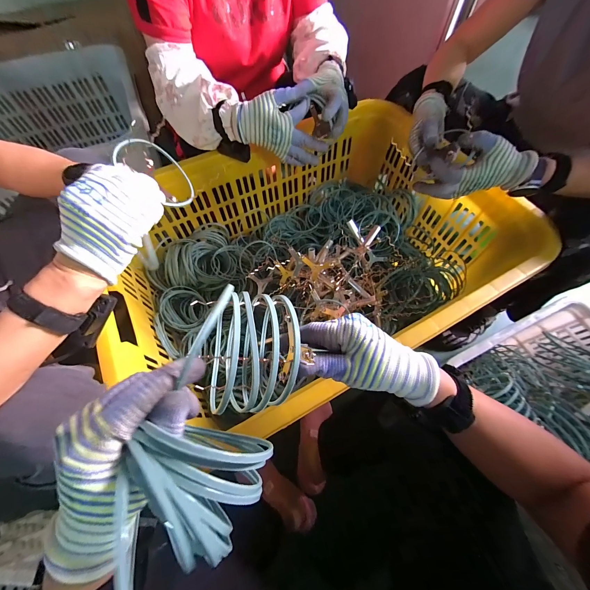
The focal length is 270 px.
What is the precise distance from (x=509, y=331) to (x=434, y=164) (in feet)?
1.130

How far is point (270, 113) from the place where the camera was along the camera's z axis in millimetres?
487

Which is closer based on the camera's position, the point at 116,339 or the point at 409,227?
the point at 116,339

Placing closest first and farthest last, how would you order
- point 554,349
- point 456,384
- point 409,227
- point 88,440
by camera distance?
point 88,440 < point 456,384 < point 554,349 < point 409,227

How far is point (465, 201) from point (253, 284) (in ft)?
1.784

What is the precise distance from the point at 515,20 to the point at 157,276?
944 millimetres

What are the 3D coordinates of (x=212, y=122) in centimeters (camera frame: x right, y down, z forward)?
(-16.6, -34.7, 53.6)

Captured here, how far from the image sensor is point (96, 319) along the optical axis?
34.2cm

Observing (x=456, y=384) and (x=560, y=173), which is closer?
(x=456, y=384)

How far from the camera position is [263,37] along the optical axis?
2.020 ft

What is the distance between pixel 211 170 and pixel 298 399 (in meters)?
0.549

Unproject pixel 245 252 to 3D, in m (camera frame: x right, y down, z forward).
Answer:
(-0.141, -0.120, 0.758)

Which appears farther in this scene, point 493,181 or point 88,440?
point 493,181

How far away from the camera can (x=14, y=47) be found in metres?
0.880

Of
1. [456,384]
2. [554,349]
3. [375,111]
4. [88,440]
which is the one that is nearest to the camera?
[88,440]

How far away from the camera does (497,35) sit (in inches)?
21.52

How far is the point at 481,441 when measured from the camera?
0.275 m

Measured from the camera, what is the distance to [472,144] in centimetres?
42.5

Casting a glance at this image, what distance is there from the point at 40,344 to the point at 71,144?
3.842 feet

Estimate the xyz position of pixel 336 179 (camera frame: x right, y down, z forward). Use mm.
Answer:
(131, -361, 834)

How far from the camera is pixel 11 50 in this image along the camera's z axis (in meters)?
0.873

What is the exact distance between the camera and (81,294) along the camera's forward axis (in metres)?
0.302

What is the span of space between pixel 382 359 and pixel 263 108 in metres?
0.487
